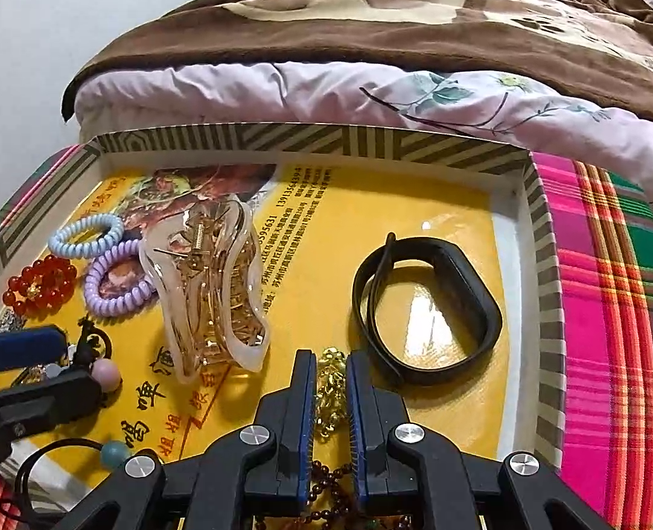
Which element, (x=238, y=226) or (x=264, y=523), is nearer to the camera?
(x=264, y=523)

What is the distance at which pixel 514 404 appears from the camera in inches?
4.87

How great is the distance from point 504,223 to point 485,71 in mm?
380

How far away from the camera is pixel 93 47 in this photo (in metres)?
1.108

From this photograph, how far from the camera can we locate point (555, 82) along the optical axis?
0.425 m

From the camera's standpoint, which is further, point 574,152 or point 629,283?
point 574,152

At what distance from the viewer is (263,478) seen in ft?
0.225

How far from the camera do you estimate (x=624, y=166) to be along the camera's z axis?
1.112 ft

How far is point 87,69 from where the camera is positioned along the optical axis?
1.989 feet

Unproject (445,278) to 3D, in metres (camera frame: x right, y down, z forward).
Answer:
(0.051, 0.006, 0.153)

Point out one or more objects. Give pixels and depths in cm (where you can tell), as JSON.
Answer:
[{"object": "black wristband", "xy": [475, 286], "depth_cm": 13.9}, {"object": "gold chain", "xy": [330, 395]}]

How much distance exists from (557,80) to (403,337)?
53.3 cm

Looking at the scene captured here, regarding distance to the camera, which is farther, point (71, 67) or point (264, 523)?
point (71, 67)

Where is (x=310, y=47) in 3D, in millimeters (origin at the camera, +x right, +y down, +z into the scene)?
(-26, -352, 527)

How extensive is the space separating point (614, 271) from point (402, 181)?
5.25 inches

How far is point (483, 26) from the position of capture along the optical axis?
0.592m

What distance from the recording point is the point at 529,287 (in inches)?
5.78
